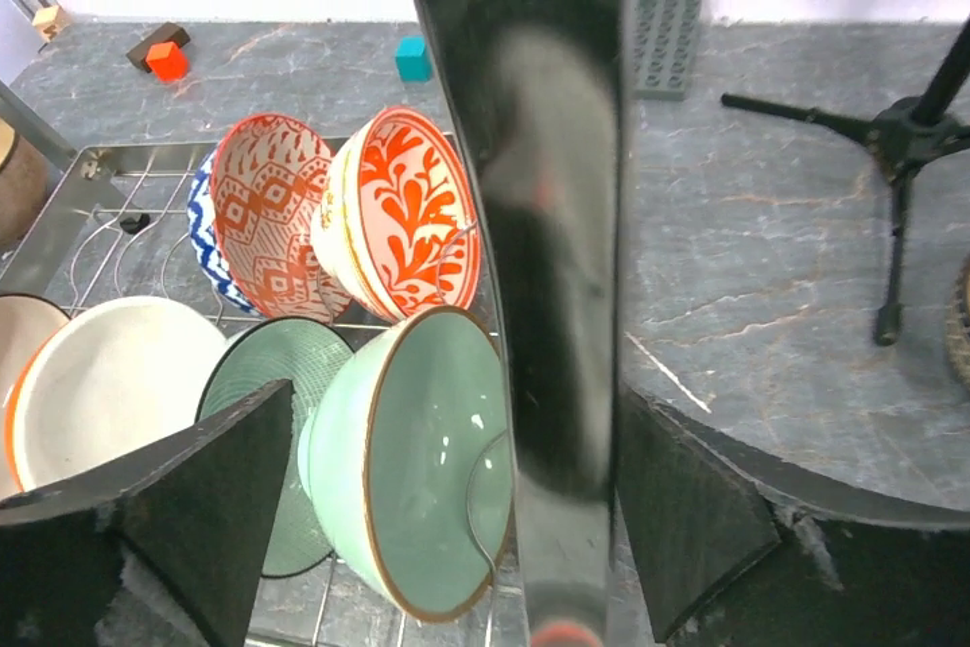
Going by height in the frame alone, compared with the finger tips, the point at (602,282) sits higher.
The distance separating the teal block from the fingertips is 41.7 cm.
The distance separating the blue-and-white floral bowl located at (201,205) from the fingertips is 18.9 cm.
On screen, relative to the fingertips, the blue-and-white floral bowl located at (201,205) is higher.
